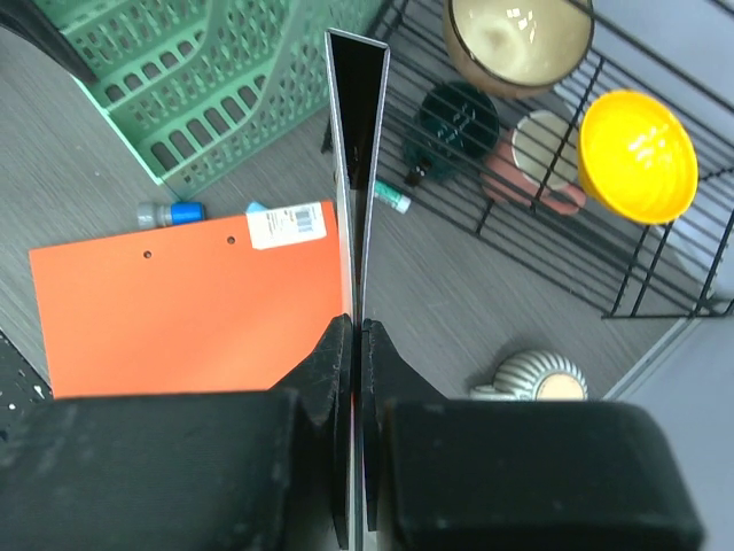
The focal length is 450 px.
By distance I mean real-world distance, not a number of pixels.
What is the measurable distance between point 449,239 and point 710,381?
0.381 metres

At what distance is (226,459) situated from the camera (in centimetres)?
3.1

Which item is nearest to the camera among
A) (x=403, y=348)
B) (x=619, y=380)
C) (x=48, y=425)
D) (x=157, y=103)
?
(x=48, y=425)

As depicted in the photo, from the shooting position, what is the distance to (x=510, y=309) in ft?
1.866

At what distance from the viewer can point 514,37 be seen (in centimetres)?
41.7

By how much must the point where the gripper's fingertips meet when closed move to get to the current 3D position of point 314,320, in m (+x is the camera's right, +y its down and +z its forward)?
(-0.055, 0.031, 0.337)

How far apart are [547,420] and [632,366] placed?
0.668m

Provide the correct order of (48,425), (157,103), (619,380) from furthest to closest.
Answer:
(619,380), (157,103), (48,425)

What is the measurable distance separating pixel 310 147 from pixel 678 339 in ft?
1.921

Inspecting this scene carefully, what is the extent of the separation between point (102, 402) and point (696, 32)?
61.5cm

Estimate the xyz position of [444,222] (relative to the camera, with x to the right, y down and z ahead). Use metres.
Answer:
(0.094, -0.066, 0.560)

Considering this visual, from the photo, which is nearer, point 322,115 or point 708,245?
point 322,115

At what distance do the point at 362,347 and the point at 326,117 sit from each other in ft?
1.569

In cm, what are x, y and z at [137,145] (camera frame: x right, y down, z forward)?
(-25.6, -14.4, 49.3)

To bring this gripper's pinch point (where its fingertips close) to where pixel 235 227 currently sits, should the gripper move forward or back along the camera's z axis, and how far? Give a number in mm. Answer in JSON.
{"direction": "forward", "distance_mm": 328}

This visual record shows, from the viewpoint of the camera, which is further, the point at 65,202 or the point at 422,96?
the point at 422,96

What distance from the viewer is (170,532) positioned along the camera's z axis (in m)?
0.028

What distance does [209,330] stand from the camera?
1.544ft

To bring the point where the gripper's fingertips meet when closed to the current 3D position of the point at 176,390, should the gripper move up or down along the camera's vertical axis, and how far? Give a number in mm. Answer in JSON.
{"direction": "down", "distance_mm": 102}

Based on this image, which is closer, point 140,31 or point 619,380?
point 140,31

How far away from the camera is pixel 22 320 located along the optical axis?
0.464 metres

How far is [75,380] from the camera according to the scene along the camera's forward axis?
17.77 inches

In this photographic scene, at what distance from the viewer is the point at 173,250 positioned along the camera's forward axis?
0.469m

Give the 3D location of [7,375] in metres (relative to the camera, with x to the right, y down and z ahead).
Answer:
(-0.372, 0.104, 0.458)

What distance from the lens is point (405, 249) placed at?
549 millimetres

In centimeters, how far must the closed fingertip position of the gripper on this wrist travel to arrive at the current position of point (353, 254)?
2.7

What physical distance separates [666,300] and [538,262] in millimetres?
202
